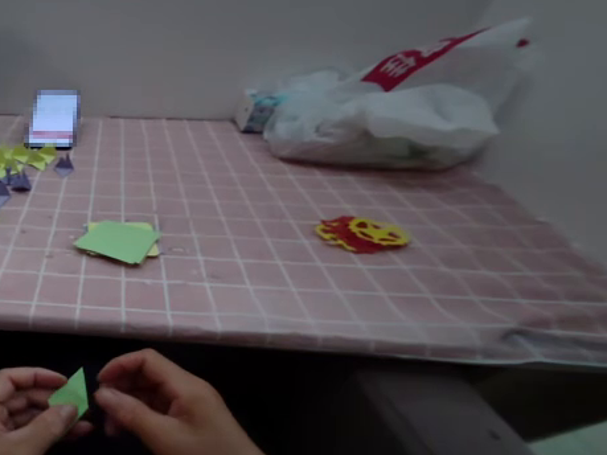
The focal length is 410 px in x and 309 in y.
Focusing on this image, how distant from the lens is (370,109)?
67.7 centimetres

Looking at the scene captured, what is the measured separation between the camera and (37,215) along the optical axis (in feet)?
1.382

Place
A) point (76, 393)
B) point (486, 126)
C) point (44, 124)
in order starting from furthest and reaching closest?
point (486, 126), point (44, 124), point (76, 393)

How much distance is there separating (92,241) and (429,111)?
1.582 ft

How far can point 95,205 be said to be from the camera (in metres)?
0.477

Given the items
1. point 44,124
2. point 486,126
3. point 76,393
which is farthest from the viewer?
point 486,126

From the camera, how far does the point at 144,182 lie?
566 mm

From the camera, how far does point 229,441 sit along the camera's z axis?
0.245 meters

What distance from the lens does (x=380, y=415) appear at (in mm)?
398

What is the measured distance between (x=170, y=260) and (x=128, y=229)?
7.0 cm

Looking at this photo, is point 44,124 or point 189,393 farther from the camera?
point 44,124

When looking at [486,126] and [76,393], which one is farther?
[486,126]

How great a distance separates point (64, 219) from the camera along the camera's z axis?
43.0 centimetres

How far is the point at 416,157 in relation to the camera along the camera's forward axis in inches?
30.85

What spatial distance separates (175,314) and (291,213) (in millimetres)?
270

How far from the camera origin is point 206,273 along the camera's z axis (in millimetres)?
422

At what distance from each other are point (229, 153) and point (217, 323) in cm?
45.0

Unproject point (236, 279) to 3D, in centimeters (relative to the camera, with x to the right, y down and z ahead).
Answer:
(-5.3, 6.5, 42.9)

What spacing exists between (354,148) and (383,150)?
0.159 feet

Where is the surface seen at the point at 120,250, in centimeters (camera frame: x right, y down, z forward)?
(-15.9, 2.5, 39.6)

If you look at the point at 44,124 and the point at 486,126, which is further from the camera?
the point at 486,126

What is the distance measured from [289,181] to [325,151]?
0.070 meters

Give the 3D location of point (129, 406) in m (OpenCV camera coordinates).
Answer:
(-0.091, 0.149, 0.238)
